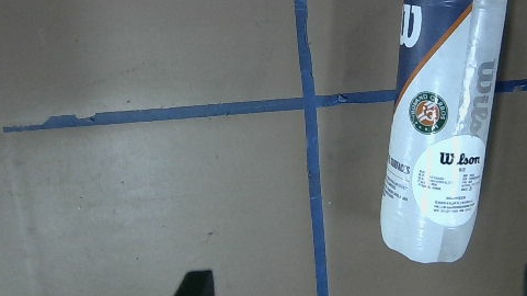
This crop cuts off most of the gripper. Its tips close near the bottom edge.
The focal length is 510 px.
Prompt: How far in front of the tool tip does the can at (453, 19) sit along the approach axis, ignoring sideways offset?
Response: 19.8 centimeters or so.

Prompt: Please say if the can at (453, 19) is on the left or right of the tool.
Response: Right, as far as I can tell.

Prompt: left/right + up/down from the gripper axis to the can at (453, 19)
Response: Move 7.3 centimeters to the right and 9.3 centimeters up.

